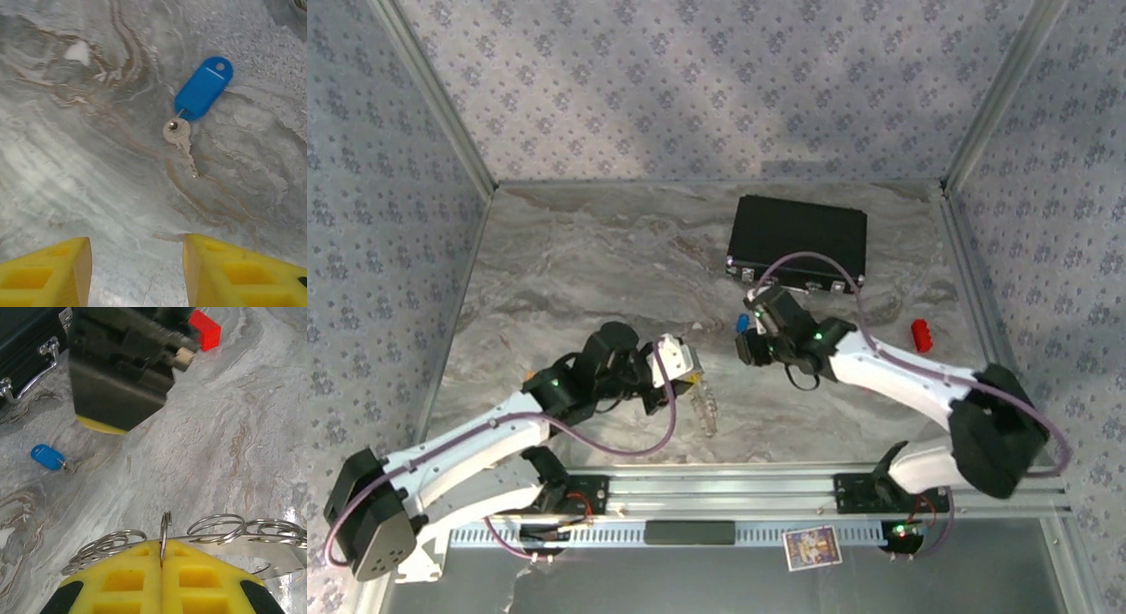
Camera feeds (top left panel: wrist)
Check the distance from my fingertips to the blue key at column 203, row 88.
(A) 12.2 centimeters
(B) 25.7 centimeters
(A) 12.2 centimeters
